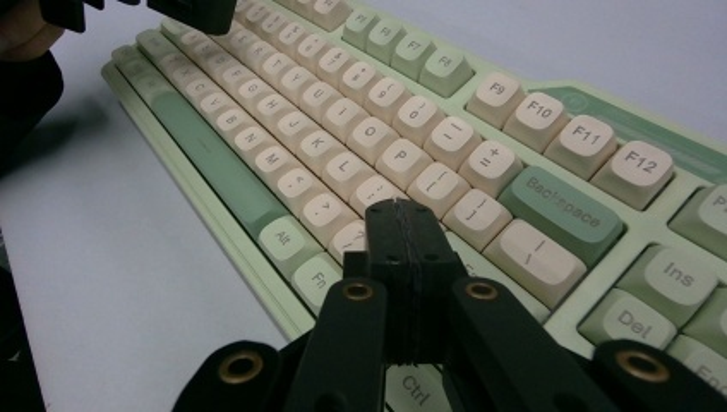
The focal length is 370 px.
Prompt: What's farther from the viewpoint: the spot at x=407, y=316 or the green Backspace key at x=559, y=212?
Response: The green Backspace key at x=559, y=212 is the farther one.

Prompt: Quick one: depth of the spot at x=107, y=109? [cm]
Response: 25.9 cm, roughly.

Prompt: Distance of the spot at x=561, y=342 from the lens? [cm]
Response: 10.9 cm or so.

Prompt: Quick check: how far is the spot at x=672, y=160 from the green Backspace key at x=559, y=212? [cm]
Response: I get 3.8 cm.

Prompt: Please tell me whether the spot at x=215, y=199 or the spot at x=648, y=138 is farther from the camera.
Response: I think the spot at x=215, y=199.

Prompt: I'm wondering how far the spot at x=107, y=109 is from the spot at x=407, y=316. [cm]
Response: approx 27.8 cm

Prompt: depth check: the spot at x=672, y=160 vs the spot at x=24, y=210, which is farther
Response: Probably the spot at x=24, y=210.

